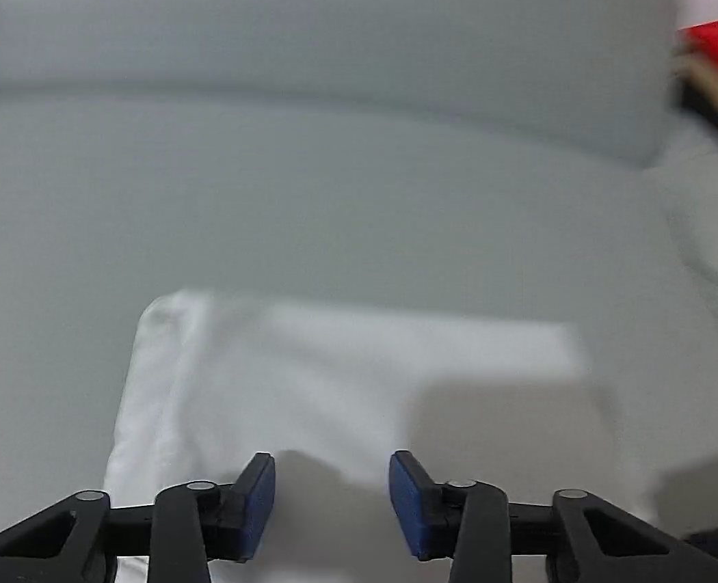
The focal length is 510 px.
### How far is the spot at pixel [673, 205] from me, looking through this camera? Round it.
The camera is separated from the spot at pixel [673, 205] by 0.43m.

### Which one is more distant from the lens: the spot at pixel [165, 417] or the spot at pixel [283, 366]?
For the spot at pixel [165, 417] versus the spot at pixel [283, 366], the deeper object is the spot at pixel [283, 366].

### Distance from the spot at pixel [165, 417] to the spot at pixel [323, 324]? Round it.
In the real scene, the spot at pixel [323, 324] and the spot at pixel [165, 417] are separated by 0.09m, point to point.

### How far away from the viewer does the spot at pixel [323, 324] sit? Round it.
In camera coordinates, the spot at pixel [323, 324] has a depth of 0.25m.

